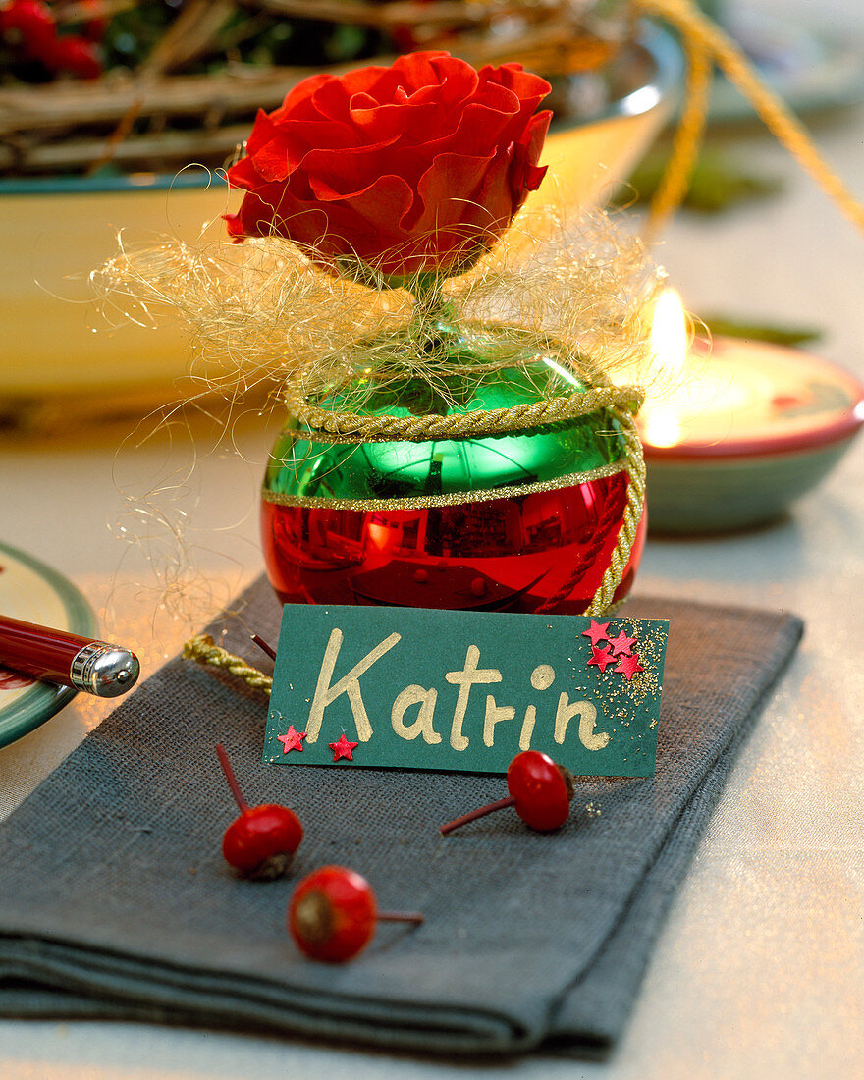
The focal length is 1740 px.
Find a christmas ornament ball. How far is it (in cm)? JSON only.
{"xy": [453, 506], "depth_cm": 35.9}
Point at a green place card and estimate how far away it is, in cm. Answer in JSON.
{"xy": [464, 691], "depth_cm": 36.3}
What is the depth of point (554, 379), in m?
0.371
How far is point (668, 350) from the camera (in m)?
0.411
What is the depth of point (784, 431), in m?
0.471
